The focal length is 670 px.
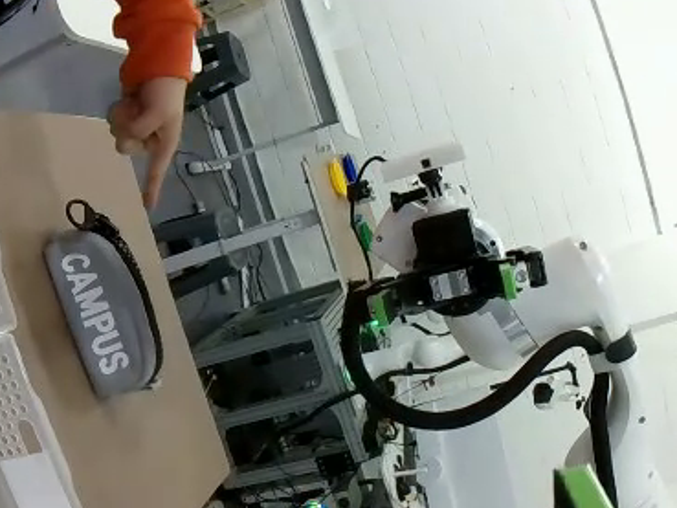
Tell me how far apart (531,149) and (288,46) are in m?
1.735

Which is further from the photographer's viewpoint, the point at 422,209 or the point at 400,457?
the point at 400,457

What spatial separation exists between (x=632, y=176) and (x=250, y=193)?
2.496m

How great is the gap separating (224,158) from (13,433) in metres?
3.340

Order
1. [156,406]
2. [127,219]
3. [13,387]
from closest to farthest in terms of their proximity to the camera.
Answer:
[13,387] → [156,406] → [127,219]

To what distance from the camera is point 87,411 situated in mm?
730

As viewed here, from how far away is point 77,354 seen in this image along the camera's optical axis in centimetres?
75.0

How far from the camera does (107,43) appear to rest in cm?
105.9

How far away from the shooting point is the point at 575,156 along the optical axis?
414.2cm

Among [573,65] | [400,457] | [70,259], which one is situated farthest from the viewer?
[573,65]

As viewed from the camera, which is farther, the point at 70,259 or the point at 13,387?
the point at 70,259

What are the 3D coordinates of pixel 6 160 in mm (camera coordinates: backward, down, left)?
(-706, -116, 385)

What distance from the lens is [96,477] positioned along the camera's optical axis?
2.315 feet

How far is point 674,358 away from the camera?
13.608 feet

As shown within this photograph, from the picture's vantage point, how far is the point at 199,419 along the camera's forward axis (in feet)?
3.267

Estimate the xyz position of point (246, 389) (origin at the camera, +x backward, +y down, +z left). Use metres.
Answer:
(-2.700, 0.558, 0.382)

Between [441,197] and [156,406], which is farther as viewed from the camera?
[156,406]

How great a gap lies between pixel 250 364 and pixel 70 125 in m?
1.923

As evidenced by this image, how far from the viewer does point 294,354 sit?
2.628 m

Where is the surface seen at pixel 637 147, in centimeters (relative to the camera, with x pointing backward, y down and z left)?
(-403.3, -73.0, -194.4)

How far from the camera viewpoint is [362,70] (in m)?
4.348

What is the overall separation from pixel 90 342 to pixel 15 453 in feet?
0.702

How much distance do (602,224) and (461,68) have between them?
1381mm
